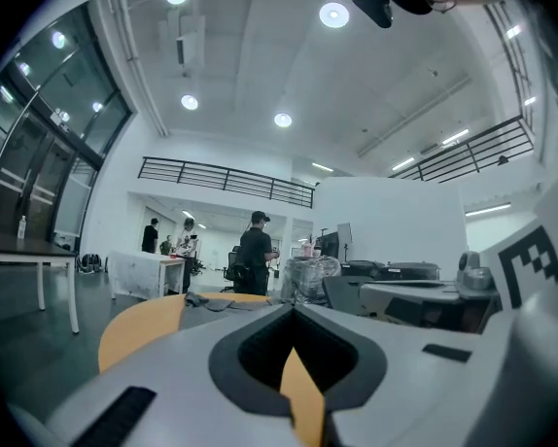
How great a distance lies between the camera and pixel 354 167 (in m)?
6.03

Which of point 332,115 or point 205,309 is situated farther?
point 332,115

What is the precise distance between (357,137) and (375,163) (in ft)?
6.68

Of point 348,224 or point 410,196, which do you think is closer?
point 410,196

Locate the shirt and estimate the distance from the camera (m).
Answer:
(209, 302), 0.723 m

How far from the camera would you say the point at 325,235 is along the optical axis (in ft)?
11.36

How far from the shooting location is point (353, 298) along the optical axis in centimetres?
87.3

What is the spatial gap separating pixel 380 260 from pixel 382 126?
538.9cm

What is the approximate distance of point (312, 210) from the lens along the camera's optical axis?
16.283 feet

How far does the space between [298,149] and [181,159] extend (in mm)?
4281

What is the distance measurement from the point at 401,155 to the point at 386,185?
537.2 cm

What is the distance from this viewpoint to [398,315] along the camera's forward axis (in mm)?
97

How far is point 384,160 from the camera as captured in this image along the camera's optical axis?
5921mm

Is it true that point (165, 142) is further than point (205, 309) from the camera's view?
Yes

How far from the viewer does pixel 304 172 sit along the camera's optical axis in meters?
6.75

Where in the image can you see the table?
(140, 326)

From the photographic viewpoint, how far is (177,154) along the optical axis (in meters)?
4.33

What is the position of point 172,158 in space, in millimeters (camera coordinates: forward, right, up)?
(4244, -3616, 2210)

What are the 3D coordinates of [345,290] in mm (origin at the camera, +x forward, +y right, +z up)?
(933, 475, -479)
